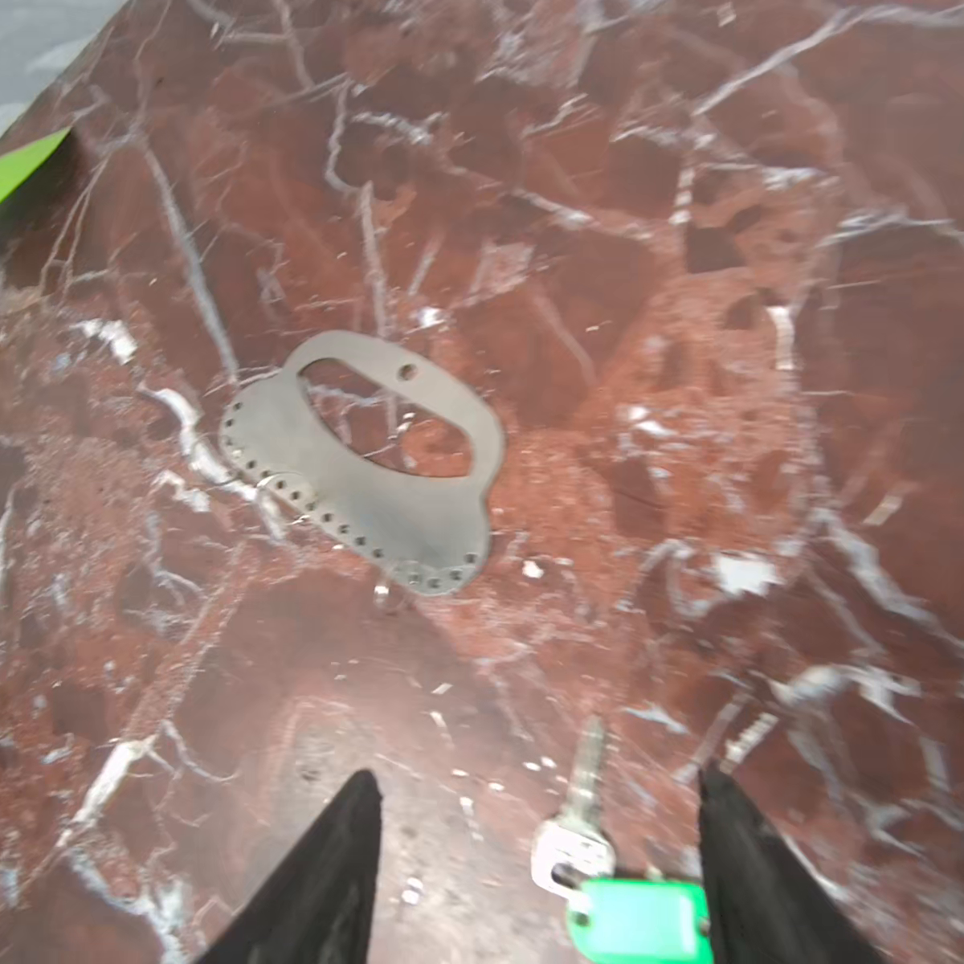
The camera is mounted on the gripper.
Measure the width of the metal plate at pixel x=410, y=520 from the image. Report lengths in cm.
8.5 cm
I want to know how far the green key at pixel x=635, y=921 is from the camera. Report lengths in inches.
6.8 in
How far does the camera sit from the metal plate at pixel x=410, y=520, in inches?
9.1 in
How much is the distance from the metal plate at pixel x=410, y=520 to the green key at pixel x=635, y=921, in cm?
15.5 cm
